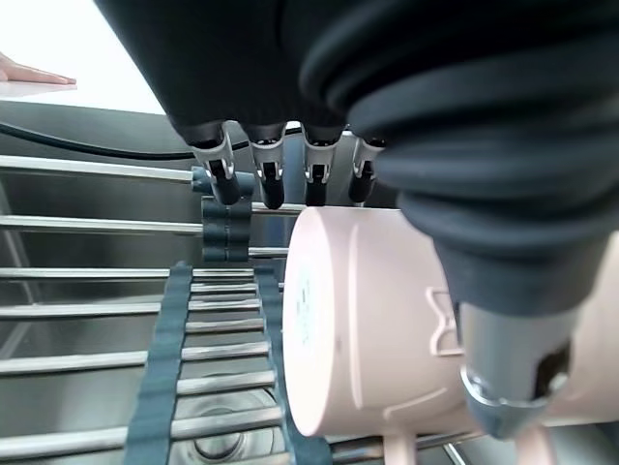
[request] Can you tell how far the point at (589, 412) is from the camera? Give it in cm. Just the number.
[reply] 8.9
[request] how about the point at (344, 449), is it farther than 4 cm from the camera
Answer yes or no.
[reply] Yes.
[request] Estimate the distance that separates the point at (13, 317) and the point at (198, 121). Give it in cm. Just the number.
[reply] 19.8
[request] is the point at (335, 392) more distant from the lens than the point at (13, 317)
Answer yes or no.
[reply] No.
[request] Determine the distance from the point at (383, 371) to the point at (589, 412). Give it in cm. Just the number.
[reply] 6.8
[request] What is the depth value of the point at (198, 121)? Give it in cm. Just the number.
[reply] 8.7
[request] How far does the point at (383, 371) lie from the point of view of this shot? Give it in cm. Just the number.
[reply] 7.6
